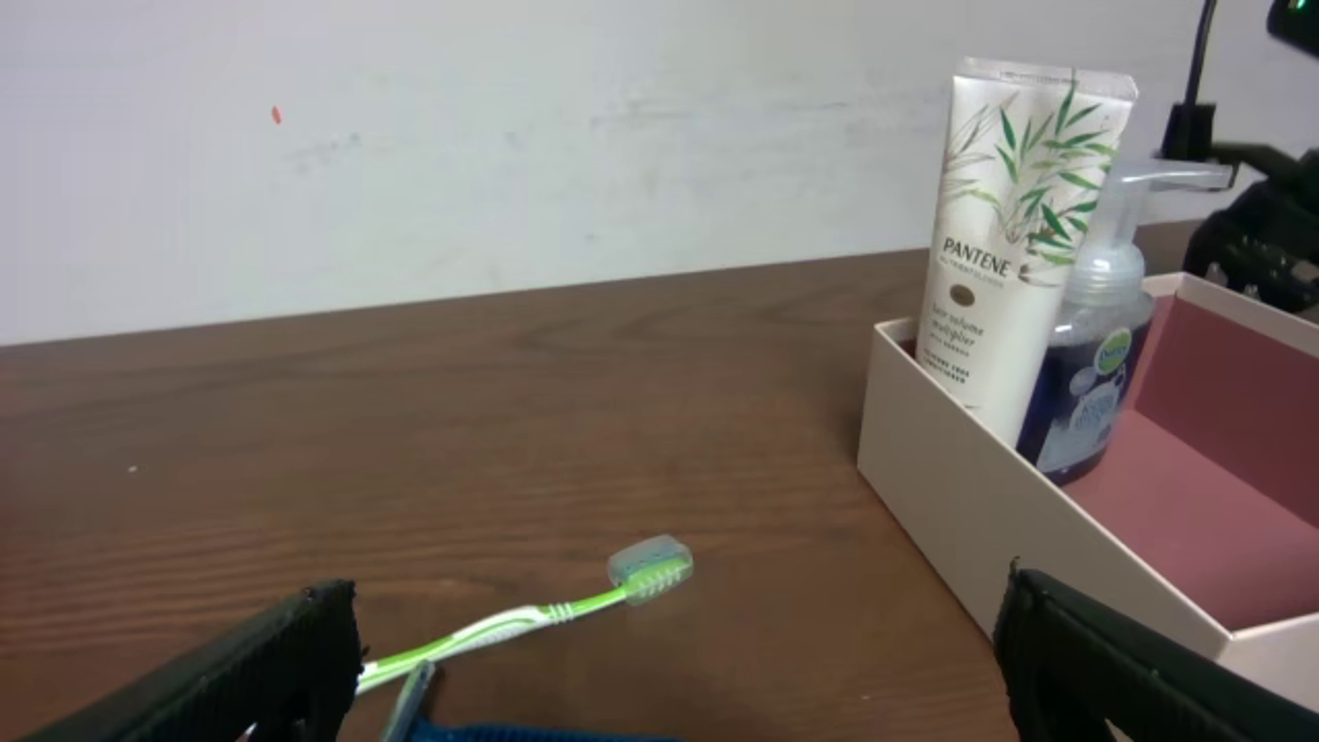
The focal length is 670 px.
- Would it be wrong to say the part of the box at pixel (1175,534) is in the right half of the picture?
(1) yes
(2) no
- (2)
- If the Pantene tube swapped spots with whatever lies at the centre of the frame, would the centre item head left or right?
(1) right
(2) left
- (1)
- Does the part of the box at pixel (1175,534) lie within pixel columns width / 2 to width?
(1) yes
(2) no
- (1)
